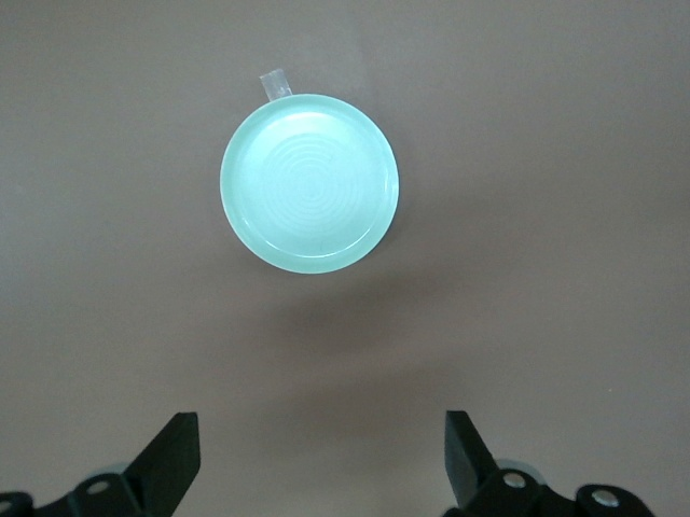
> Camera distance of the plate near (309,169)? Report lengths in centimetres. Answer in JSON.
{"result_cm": 43.5}
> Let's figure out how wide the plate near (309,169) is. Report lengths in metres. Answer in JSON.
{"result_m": 0.184}
